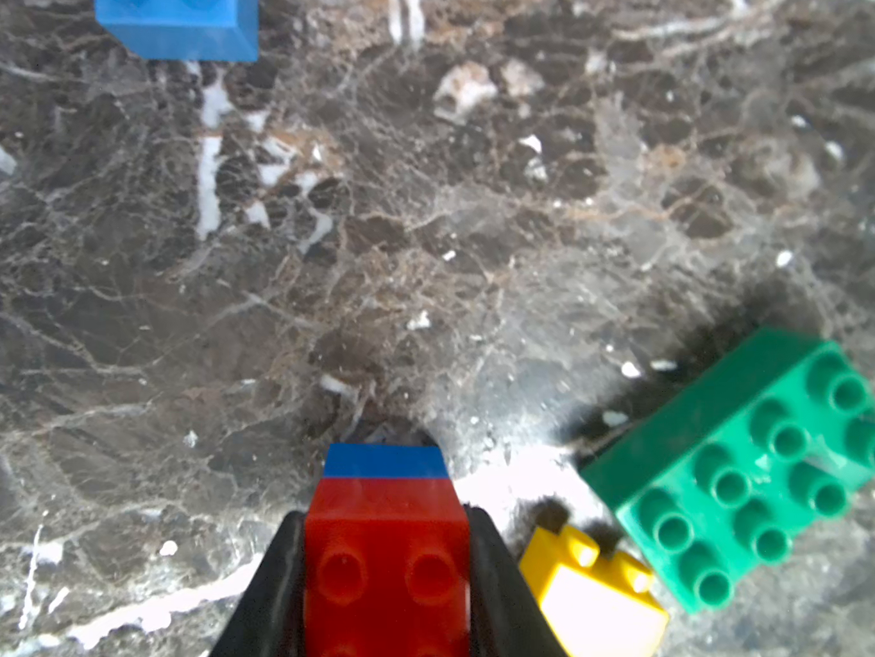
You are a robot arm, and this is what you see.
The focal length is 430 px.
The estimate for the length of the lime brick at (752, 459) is 6 cm.
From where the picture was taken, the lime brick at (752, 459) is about 10 cm away.
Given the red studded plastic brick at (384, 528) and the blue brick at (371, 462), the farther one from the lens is the blue brick.
